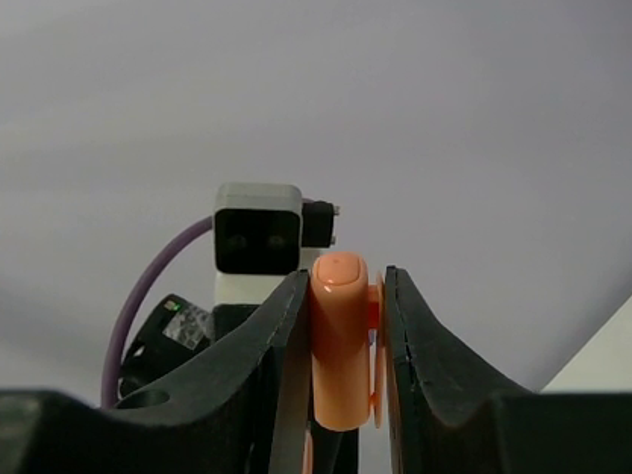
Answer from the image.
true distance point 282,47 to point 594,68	35 cm
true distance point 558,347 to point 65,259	59 cm
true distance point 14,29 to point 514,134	56 cm
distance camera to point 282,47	66 cm
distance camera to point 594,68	64 cm
